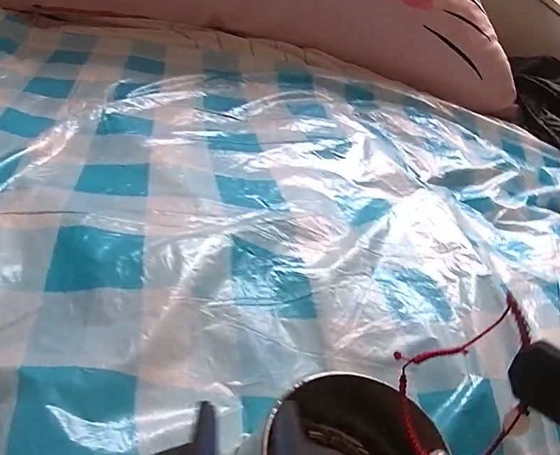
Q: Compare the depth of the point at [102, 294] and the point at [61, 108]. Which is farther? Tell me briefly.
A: The point at [61, 108], by depth.
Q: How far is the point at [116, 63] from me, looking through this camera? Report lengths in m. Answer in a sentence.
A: The depth is 0.559 m.
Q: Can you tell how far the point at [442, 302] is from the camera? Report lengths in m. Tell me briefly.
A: Roughly 0.308 m from the viewpoint.
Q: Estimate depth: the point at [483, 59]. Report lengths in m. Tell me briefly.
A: 0.809 m or so.
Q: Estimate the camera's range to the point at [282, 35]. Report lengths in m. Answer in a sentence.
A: It's roughly 0.746 m from the lens.
